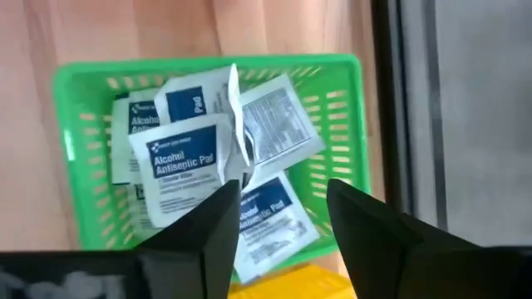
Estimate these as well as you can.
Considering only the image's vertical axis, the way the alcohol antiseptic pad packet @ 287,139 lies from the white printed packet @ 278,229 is up.
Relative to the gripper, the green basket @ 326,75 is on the right.
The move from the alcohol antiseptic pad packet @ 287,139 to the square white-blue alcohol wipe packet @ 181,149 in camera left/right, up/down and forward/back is 2.1 inches left, 0.2 inches down and 0.7 inches back.
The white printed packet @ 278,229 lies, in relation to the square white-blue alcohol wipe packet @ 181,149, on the right side of it in the image.
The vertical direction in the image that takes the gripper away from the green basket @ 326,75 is down.
